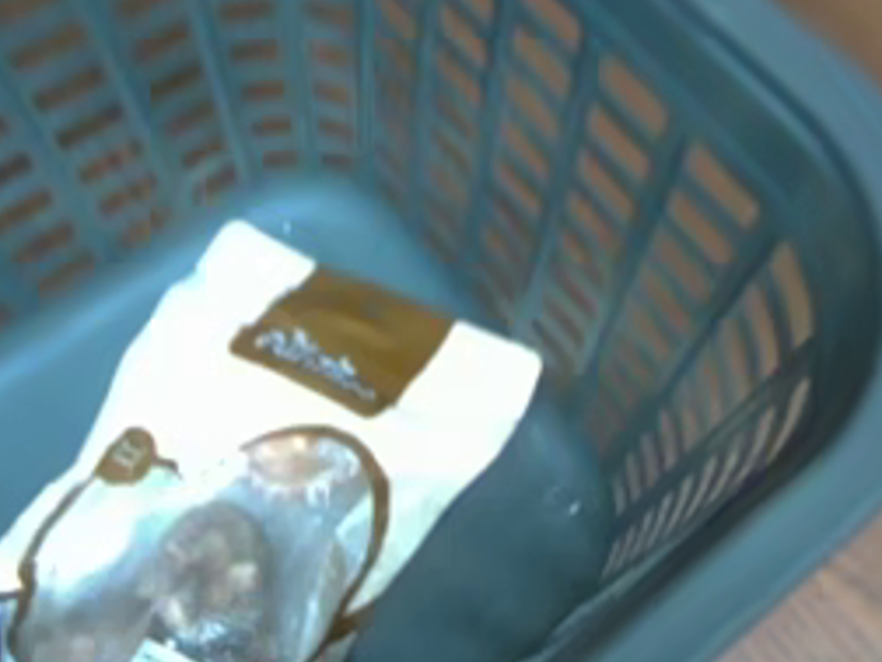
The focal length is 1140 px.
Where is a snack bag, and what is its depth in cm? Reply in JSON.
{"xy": [313, 408], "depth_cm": 42.1}
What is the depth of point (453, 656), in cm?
41.7
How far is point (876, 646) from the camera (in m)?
0.472
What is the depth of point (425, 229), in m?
0.467
